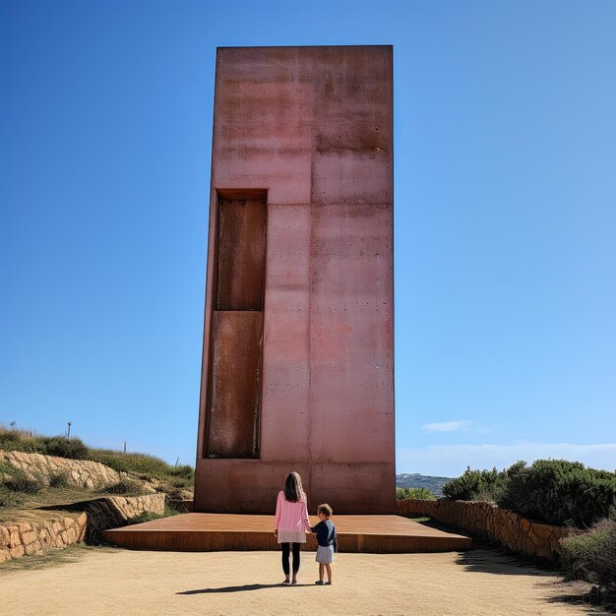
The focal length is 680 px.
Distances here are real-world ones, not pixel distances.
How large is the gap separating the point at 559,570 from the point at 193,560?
4.74 metres

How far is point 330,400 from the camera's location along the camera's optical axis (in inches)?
579

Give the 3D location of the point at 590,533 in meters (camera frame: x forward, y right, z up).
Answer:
(8.20, 3.39, -2.71)

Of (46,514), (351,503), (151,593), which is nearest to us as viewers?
(151,593)

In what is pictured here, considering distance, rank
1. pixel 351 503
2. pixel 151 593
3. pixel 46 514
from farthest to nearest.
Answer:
pixel 351 503, pixel 46 514, pixel 151 593

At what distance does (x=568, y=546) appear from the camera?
26.6 ft

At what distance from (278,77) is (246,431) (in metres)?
8.28

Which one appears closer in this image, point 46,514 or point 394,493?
point 46,514

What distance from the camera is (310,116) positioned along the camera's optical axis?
1598 cm

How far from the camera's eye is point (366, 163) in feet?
51.4

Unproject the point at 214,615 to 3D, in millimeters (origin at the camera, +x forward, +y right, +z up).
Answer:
(5691, -782, -2559)

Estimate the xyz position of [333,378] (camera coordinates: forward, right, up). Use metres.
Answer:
(14.79, 0.54, -1.52)

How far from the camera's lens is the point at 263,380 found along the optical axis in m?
14.9

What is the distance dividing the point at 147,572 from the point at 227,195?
9.86 m

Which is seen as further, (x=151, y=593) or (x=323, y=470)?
(x=323, y=470)

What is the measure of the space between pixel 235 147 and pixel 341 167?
2.52 metres

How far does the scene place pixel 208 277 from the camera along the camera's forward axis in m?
15.4

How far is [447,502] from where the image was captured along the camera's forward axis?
57.6ft

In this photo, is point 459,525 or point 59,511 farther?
point 459,525

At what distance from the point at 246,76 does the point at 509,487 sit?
10.8m

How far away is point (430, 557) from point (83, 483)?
1242 centimetres

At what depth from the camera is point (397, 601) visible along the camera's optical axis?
644 cm

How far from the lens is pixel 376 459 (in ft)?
47.3
